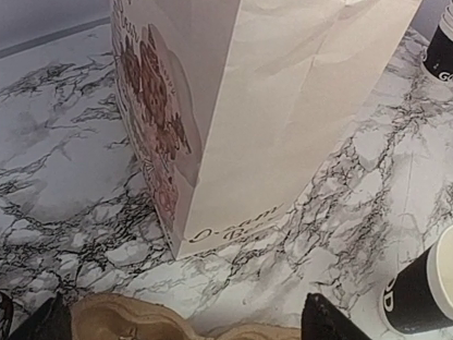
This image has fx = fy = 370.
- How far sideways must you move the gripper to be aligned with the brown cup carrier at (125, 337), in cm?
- About 4.7 centimetres left, I think.
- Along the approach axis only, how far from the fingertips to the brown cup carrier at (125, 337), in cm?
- Approx. 10.6 centimetres.
